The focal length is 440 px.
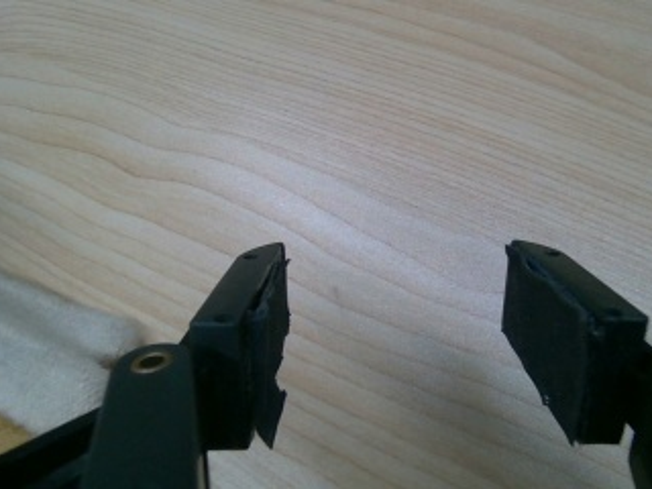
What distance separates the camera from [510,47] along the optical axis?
17.9cm

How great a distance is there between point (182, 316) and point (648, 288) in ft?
0.480

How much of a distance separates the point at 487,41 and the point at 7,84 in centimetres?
21.9

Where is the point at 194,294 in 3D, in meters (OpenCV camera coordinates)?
(-0.043, 0.016, 0.150)

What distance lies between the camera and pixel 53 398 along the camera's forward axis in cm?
12.1

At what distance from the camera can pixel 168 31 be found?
216 mm

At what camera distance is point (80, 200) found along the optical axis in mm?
176

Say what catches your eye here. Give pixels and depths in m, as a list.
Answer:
- sock (11, 347): 0.147 m

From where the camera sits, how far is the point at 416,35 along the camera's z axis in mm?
190

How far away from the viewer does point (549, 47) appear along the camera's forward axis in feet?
0.578

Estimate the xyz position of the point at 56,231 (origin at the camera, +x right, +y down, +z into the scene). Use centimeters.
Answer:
(-9.9, -0.5, 17.1)

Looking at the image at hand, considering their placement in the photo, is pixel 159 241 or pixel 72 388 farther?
pixel 159 241

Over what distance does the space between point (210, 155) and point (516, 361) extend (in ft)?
0.432

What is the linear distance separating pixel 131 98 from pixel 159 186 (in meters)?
0.053

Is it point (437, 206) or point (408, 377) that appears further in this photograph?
point (437, 206)

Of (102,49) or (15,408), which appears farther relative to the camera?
(102,49)

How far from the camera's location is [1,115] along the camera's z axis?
0.206 m

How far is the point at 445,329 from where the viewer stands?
0.132 metres
